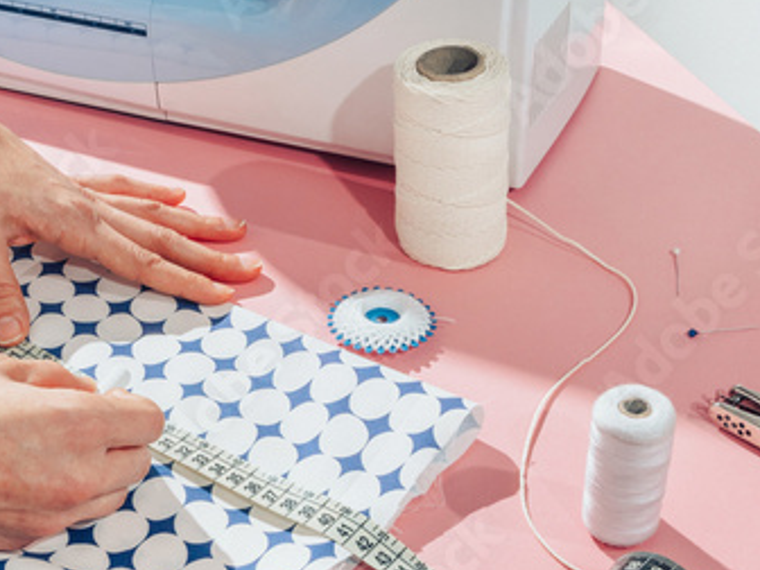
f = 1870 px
Q1. I'd like to know the distance between the white thread spool @ (451, 152) and the coiled tape measure @ (353, 530). (in inches) No need to be exact.
A1. ~9 in.

Q2. how long is the white thread spool @ (451, 152)
(in inches) No need to be exact.
A2. ~5 in.

Q3. Longest visible extent of the blue and white pincushion, in inches? No need to be exact.
A3. ~2 in.

Q4. The coiled tape measure — depth, in inches? No need to be exact.
A4. ~35 in.

